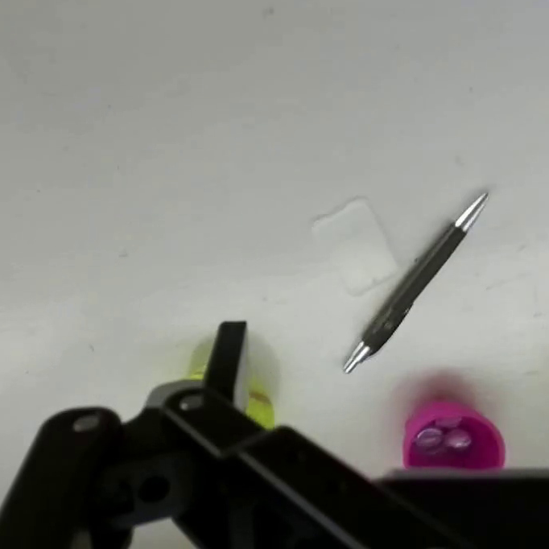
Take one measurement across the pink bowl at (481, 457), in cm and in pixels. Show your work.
Actual size ≈ 5.5 cm
Edges: (404, 433), (502, 437)
Size in the image = sqrt((502 - 404)^2 + (437 - 433)^2) = 98 px
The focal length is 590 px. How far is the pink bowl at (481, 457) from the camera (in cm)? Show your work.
Distance from the camera = focal length * actual size / size in the image = 590 * 5.5 / 98 = 33.1 cm
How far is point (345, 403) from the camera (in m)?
0.377
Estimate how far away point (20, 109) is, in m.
0.338
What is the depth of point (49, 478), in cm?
9.2
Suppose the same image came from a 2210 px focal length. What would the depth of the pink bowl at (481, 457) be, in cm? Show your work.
Distance from the camera = focal length * actual size / size in the image = 2210 * 5.5 / 98 = 124.0 cm
